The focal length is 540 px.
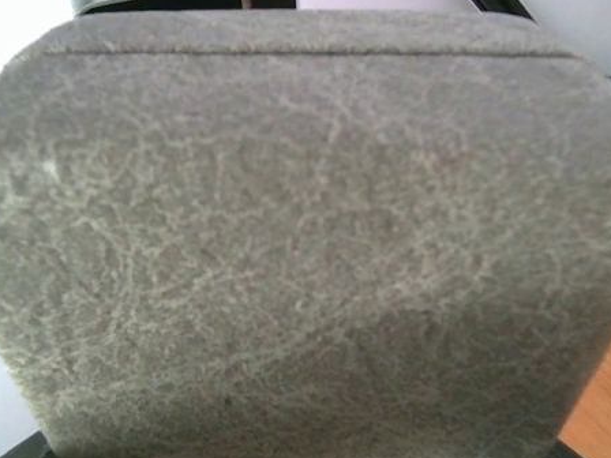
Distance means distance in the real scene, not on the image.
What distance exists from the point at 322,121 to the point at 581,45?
68.2 cm

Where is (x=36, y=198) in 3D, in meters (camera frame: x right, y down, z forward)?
(-0.022, -0.003, 0.043)

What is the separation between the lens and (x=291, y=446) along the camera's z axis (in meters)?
0.065

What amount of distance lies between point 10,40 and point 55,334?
0.609 meters

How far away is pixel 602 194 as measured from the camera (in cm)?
4.6

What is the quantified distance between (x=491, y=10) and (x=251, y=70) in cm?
66.9

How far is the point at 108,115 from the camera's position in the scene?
0.044 metres

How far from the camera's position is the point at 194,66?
0.047 m

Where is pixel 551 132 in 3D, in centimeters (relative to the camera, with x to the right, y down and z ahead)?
(2.1, -0.8, 4.6)

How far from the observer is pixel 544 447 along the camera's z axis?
6.7 cm

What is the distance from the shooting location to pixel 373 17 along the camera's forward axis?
53 mm

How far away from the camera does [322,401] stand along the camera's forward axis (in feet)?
0.194

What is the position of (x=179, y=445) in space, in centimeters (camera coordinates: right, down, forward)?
(-1.6, 2.7, 6.5)

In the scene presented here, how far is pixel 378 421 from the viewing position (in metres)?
0.062

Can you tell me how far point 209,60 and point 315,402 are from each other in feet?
0.124

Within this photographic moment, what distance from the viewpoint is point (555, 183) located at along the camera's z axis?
45 millimetres

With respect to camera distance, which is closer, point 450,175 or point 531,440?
point 450,175

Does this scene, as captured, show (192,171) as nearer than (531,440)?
Yes

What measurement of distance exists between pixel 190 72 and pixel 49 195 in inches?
0.62

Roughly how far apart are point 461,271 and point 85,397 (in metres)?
0.043
